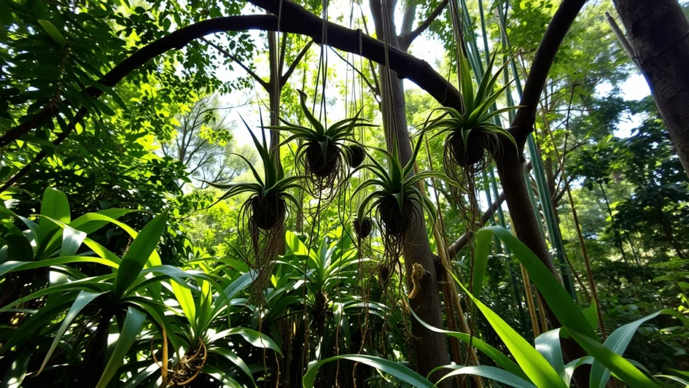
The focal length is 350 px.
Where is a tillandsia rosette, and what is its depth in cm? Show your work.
Location: (263, 206)
Endpoints: (259, 286), (263, 128)
Span in pixels = sqrt((263 - 259)**2 + (286 - 128)**2) = 158 px
Real span ~ 63.7 cm
Distance = focal length * real span / span in pixels = 350 * 63.7 / 158 = 141.1 cm
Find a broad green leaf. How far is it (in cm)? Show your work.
Location: (375, 364)
Endpoints: (310, 366), (434, 386)
Span in pixels = sqrt((434 - 310)**2 + (386 - 366)**2) = 126 px
Real span ~ 49.4 cm
Distance = focal length * real span / span in pixels = 350 * 49.4 / 126 = 137.2 cm
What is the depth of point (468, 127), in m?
1.39
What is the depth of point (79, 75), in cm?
206.2
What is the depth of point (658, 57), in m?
1.57
